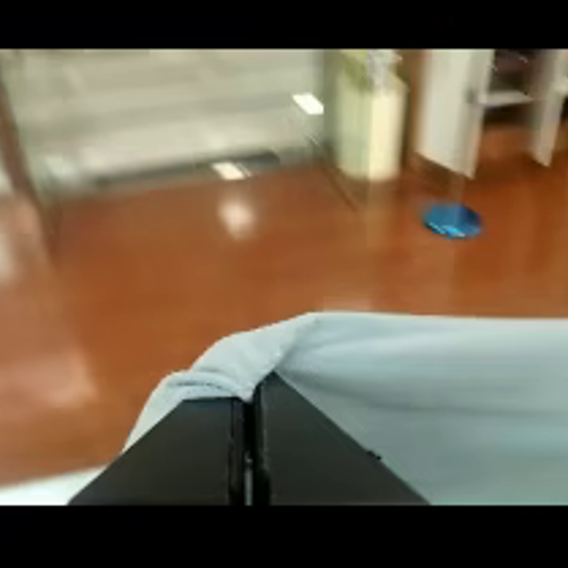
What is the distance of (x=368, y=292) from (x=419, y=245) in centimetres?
18.7

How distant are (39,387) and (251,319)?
0.358 m

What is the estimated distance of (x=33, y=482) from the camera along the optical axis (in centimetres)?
85.6

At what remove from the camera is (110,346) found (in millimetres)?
1071

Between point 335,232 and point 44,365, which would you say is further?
point 335,232

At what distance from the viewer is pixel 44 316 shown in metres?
1.138

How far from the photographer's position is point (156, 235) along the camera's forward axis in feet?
4.407

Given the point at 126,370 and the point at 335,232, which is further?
the point at 335,232

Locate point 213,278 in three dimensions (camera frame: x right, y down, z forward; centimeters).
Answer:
(-13.2, -1.0, 121.4)

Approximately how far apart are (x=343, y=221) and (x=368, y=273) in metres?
0.190

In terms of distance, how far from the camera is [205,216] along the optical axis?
4.595ft

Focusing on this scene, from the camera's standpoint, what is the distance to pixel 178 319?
44.17 inches

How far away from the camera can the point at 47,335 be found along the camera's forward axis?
109.6cm

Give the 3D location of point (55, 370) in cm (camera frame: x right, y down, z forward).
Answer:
(-36.3, 13.9, 102.6)

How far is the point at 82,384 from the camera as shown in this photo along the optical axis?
100.2cm

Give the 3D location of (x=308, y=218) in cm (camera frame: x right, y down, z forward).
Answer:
(5.1, -13.7, 137.8)

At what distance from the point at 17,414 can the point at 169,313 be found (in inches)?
11.90

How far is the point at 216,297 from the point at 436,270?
0.409 m

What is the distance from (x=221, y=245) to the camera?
1.305 meters

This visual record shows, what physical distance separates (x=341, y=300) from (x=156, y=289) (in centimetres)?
33.8
